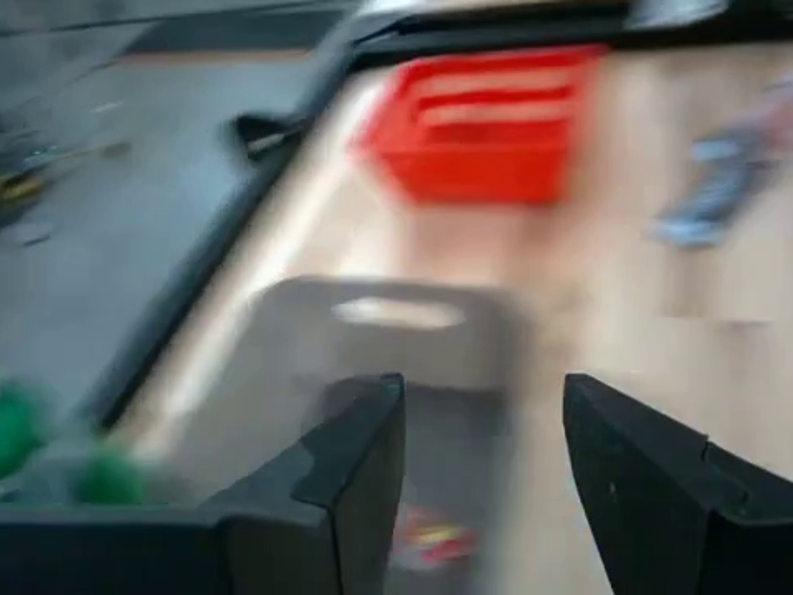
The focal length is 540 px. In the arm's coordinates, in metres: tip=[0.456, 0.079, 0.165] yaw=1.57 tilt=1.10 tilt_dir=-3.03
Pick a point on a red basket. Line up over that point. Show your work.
Red basket: pixel (471, 131)
Where the gripper would land: below the picture
Gap right in the picture ≈ -0.013 m
Gap up in the picture ≈ 0.334 m
Picture right, in the arm's axes = (cos(yaw), sin(yaw)) = (cos(1.57), sin(1.57)) = (0.001, 1.000)
Picture up, in the arm's axes = (-sin(yaw), cos(yaw)) = (-1.000, 0.001)
Move = gap right · picture right + gap up · picture up = -0.013 · (0.001, 1.000) + 0.334 · (-1.000, 0.001) = (-0.334, -0.013) m
Goal = tip + move = (0.456, 0.079) + (-0.334, -0.013) = (0.122, 0.066) m
Distance to move = √((-0.334)² + (-0.013)²) = 0.334 m
Lined up already (within 0.02 m)? 0.334 ≥ 0.02, so no
